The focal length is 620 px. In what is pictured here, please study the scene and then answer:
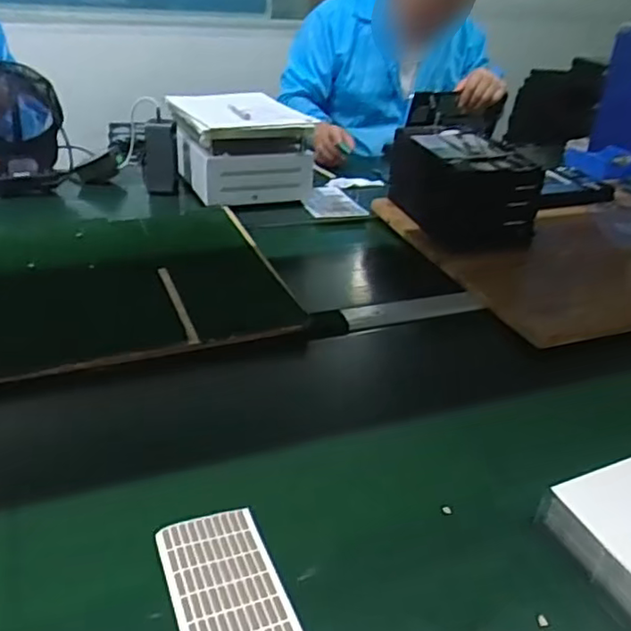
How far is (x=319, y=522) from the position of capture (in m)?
0.528

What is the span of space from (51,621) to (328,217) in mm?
781

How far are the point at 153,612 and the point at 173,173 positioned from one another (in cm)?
85.9

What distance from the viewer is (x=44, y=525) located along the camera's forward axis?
50.6cm

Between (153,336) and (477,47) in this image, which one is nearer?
(153,336)

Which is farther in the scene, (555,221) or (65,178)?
(555,221)

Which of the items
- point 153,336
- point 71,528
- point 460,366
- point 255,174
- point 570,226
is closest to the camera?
point 71,528

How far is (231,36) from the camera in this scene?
1967 mm

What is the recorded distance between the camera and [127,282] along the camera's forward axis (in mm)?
824

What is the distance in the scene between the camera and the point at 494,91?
4.647 feet

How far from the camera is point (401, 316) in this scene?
2.800 feet

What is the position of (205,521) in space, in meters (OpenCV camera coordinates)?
(-0.091, 0.171, 0.511)

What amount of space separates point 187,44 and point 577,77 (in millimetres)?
1222

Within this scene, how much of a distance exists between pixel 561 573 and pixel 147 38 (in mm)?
2019

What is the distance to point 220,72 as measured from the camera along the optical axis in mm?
2031

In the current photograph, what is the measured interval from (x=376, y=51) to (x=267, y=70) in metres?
0.558

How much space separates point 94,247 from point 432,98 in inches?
34.03

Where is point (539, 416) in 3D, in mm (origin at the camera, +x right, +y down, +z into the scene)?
(270, 121, 743)

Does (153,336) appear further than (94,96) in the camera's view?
No

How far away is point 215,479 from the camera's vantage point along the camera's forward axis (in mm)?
595

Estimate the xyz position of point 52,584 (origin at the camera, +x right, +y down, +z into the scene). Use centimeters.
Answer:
(-19.5, 19.9, 45.7)

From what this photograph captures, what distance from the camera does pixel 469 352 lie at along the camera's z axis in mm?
879

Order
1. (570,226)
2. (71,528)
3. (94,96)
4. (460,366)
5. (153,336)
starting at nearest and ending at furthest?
(71,528) → (153,336) → (460,366) → (570,226) → (94,96)
